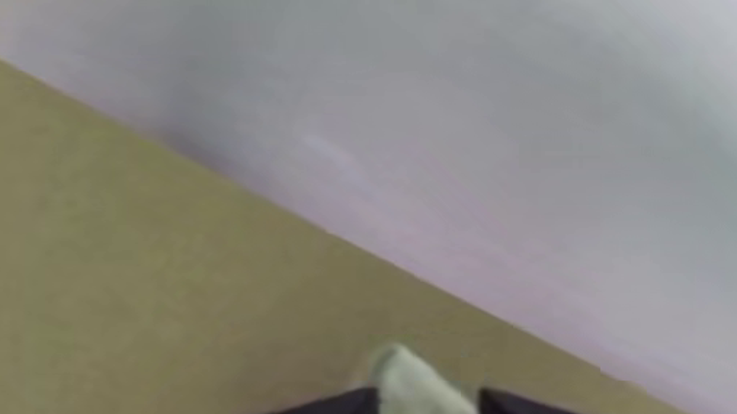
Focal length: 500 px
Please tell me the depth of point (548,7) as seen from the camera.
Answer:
7.5 inches
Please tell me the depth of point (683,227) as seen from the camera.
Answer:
10.1 inches
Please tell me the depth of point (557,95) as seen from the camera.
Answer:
8.7 inches
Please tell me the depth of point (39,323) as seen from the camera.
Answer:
6.5 inches
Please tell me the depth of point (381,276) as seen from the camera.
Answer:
9.3 inches
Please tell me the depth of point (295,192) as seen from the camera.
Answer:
12.3 inches
